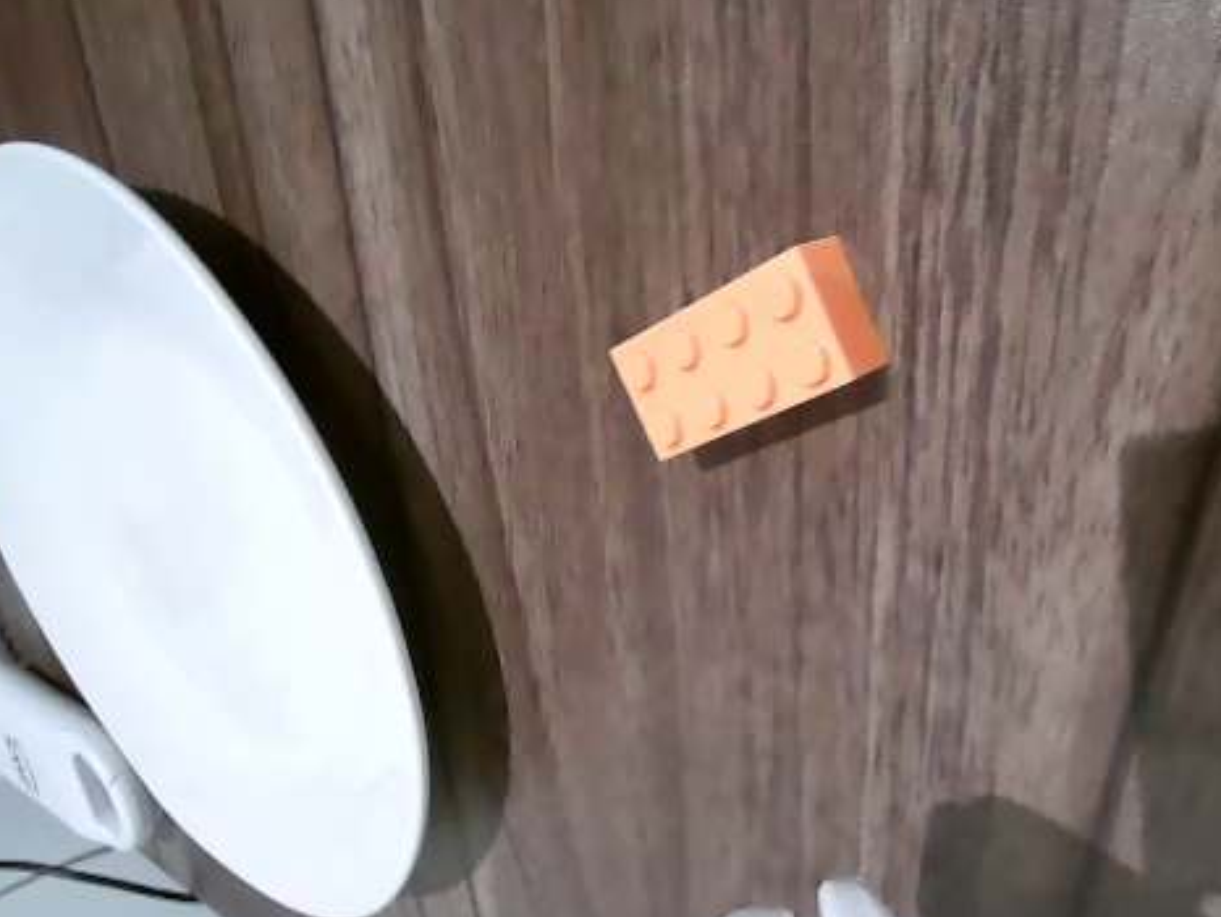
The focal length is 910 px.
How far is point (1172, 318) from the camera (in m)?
0.092
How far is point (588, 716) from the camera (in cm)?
17.5
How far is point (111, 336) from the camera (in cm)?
21.6
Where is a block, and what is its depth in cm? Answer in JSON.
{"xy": [787, 334], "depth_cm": 10.8}
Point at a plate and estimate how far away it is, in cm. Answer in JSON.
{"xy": [163, 499], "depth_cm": 24.0}
